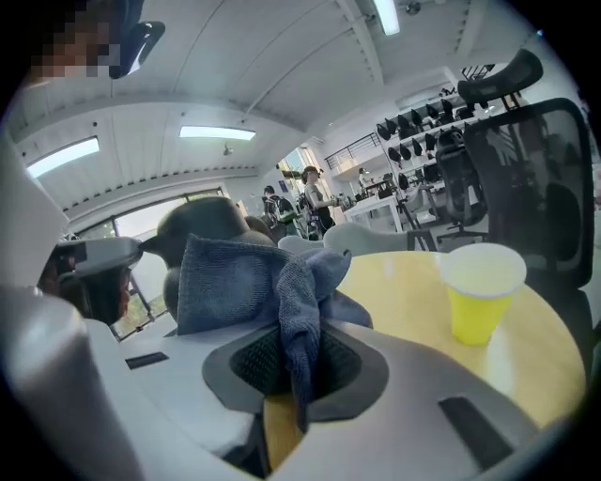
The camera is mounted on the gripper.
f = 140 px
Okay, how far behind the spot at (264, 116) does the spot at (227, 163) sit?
Approx. 1.20 m.

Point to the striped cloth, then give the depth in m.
I don't see the striped cloth anywhere in the frame.

